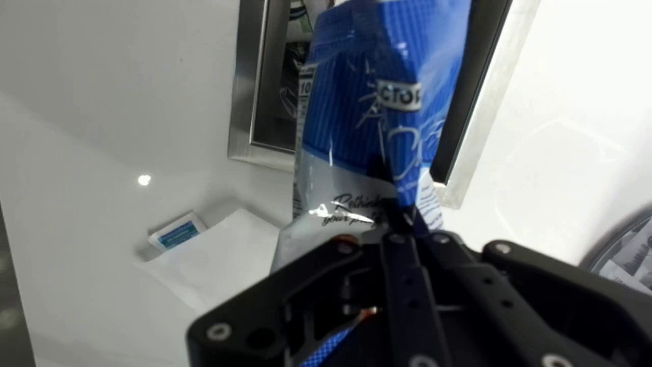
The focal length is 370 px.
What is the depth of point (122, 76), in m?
0.274
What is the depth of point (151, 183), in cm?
30.8
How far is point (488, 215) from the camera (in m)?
0.294
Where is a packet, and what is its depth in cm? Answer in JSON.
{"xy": [381, 69], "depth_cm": 12.5}
